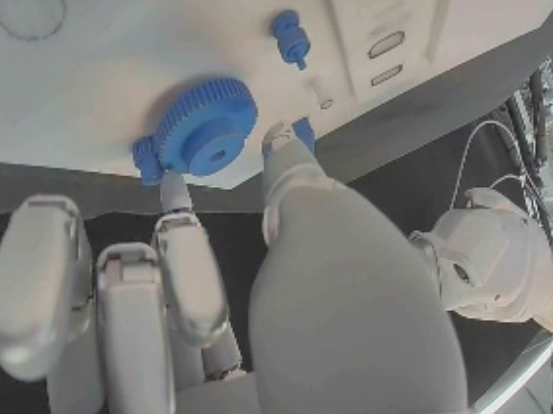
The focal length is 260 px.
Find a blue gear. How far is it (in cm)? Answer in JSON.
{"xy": [208, 125], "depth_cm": 13.4}
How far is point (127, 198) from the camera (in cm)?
23.4
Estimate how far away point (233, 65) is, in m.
0.125
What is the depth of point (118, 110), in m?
0.121
